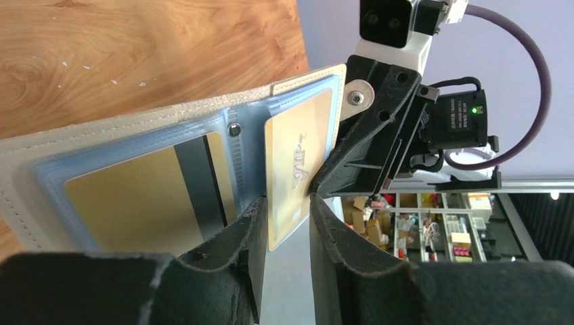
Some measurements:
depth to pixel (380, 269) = 65 millimetres.
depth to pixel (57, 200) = 86 millimetres.
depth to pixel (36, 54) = 176 millimetres.
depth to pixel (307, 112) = 147 millimetres.
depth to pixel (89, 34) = 206 millimetres.
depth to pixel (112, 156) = 92 millimetres.
